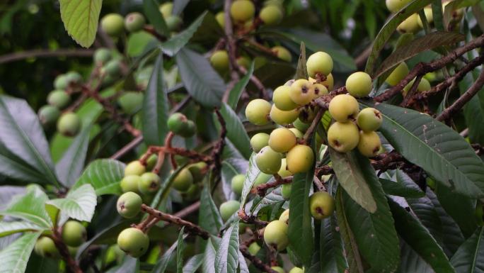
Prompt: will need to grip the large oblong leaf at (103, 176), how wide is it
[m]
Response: Around 0.042 m across.

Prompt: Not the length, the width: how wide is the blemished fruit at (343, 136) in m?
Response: The blemished fruit at (343, 136): about 0.027 m.

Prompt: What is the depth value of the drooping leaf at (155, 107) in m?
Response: Depth: 1.318 m.

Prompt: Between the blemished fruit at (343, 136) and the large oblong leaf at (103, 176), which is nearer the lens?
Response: The blemished fruit is closer to the camera.

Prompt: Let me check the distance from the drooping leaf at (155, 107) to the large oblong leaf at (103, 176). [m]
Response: Roughly 0.155 m in a straight line.

